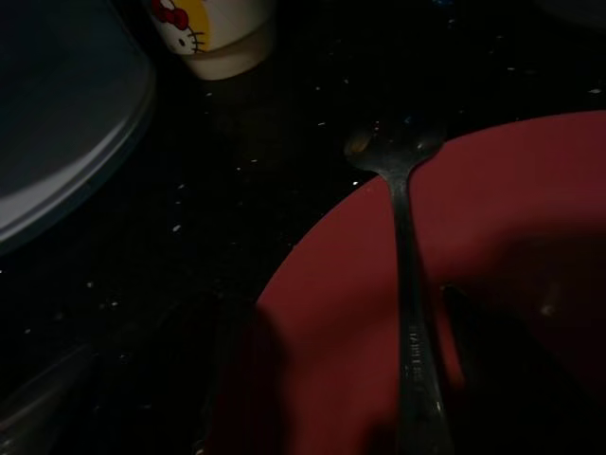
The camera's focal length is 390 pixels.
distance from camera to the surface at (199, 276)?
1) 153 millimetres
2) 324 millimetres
1) 153 millimetres
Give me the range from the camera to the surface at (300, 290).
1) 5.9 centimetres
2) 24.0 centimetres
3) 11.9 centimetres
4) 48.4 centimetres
3) 11.9 centimetres
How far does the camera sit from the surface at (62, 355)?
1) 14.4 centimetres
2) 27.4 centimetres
1) 14.4 centimetres
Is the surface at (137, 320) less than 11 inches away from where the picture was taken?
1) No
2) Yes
2) Yes
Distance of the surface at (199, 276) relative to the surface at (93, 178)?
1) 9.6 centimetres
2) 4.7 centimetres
1) 9.6 centimetres
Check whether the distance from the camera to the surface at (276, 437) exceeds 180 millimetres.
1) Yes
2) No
2) No
